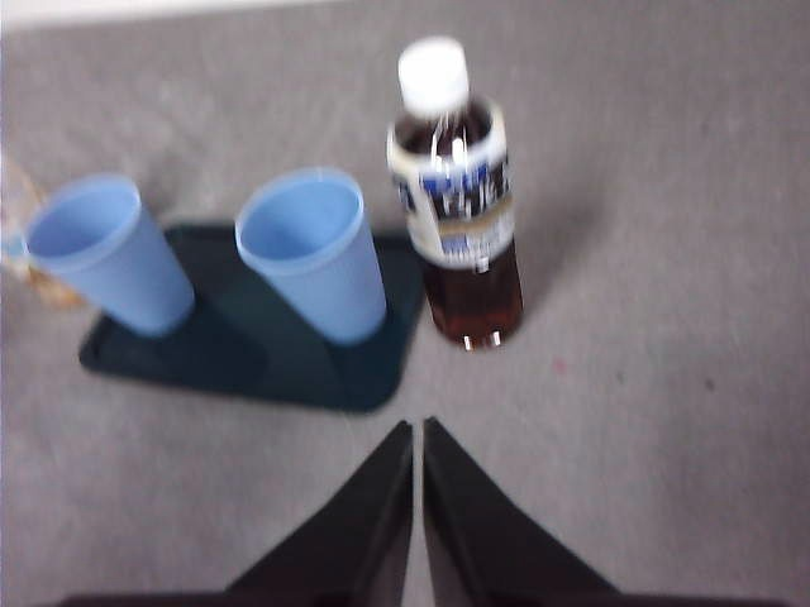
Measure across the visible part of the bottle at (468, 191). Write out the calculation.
Physical span ≈ 5.7 cm
Edge pixels: (401, 199), (509, 187)
Apparent span = √((509 − 401)² + (199 − 187)²) = 109 px
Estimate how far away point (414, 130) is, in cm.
27.6
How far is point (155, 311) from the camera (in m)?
0.435
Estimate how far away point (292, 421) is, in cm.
39.4
